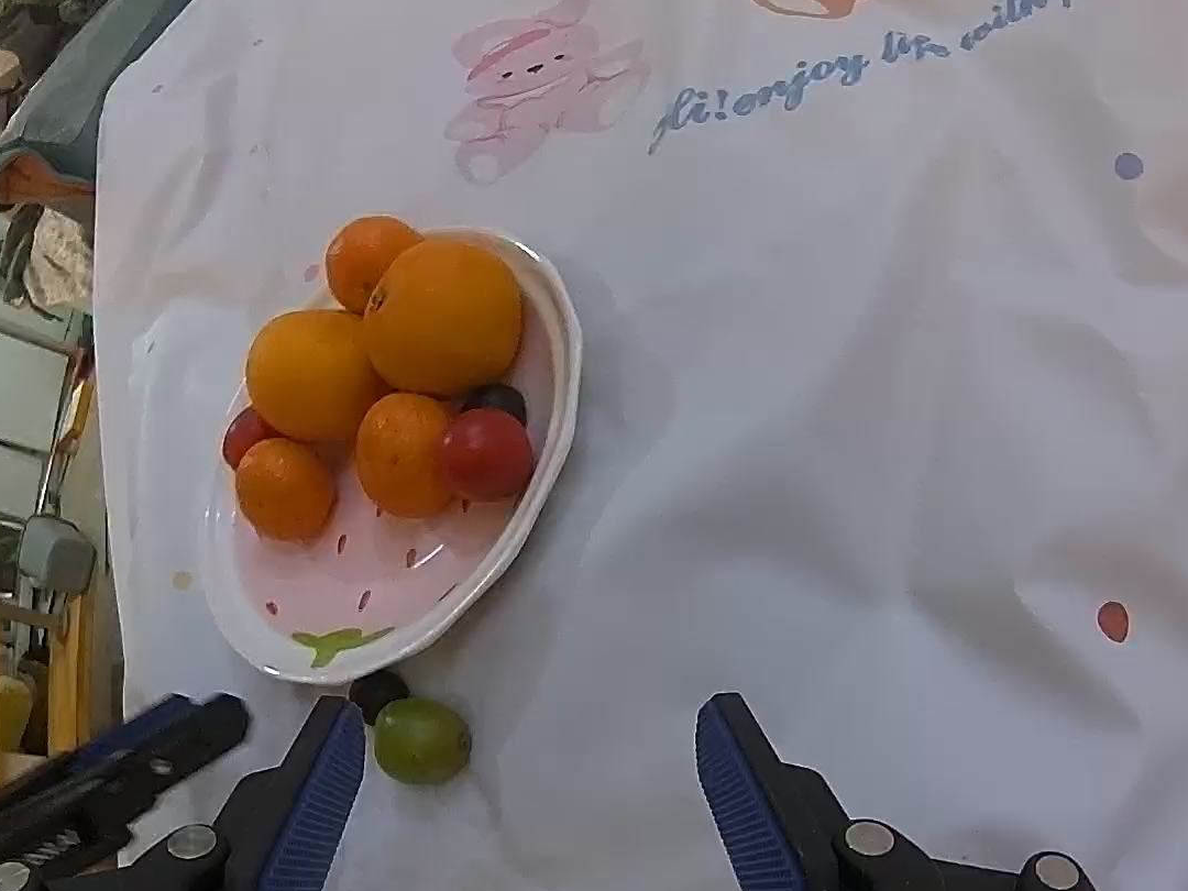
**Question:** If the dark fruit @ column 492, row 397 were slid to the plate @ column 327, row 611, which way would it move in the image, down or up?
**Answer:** Down

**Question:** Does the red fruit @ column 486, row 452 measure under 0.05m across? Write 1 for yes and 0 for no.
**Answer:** 1

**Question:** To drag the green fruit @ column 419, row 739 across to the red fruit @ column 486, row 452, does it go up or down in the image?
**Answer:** Up

